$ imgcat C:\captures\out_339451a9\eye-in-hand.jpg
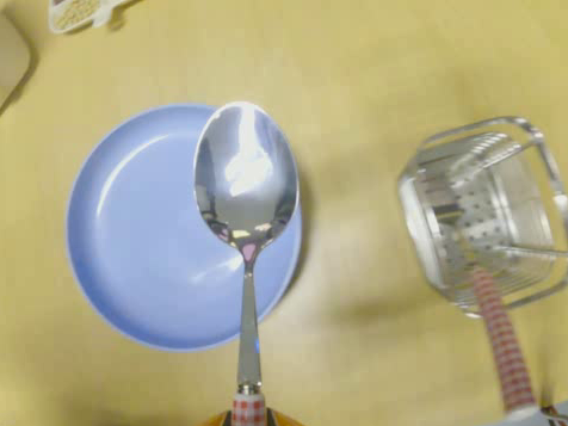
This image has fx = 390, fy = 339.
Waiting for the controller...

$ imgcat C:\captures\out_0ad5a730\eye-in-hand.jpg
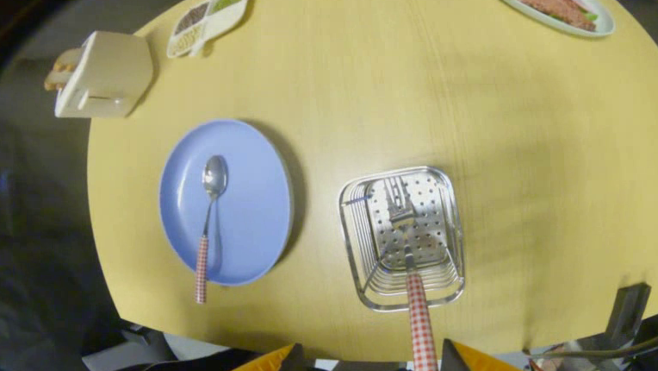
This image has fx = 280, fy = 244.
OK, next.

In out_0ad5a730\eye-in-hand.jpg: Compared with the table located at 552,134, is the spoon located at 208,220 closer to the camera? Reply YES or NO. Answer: NO
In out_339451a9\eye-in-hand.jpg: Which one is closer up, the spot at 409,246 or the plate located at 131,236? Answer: the spot at 409,246
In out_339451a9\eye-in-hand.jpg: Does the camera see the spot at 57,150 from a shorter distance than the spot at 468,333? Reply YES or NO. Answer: NO
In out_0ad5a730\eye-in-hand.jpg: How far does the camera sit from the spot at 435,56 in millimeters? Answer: I'd estimate 262 millimetres.
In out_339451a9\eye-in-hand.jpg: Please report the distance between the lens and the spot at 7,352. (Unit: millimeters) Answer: The depth is 348 millimetres.
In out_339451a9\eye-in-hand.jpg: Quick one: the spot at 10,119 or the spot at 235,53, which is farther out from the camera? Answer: It's the spot at 10,119.
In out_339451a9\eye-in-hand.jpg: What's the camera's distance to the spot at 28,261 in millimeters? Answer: Maybe 351 millimetres.
